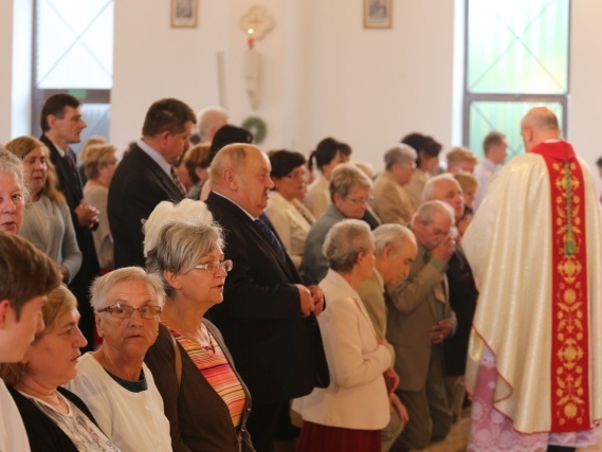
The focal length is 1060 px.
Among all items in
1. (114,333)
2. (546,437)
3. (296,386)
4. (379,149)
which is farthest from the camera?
(379,149)

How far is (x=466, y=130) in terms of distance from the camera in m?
14.7

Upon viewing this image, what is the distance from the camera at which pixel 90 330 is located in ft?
18.9

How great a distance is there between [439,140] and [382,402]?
9.20 metres

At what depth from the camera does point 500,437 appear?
6.39 m

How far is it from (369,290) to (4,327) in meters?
3.66

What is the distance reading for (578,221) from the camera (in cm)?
646

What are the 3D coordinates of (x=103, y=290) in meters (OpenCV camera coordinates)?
(-0.59, 0.19, 3.16)

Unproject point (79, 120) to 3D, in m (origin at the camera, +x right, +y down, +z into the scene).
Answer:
(-1.26, -0.60, 6.05)

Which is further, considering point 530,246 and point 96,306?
point 530,246

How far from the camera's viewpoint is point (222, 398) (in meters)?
3.67

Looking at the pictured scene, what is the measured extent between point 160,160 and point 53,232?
2.28 ft

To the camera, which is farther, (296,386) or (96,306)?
(296,386)

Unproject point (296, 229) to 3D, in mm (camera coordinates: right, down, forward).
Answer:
(-26, 20, 6547)

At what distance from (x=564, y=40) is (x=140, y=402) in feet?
40.6

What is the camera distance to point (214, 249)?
3.75 meters

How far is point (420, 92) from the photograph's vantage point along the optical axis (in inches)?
555

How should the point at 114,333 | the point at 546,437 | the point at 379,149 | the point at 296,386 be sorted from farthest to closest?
the point at 379,149 → the point at 546,437 → the point at 296,386 → the point at 114,333

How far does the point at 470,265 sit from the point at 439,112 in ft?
25.4

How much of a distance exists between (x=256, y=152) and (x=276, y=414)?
1.19 m

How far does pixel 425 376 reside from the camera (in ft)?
20.4

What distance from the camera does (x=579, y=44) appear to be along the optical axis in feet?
45.7

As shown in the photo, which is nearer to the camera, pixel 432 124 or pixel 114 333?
pixel 114 333
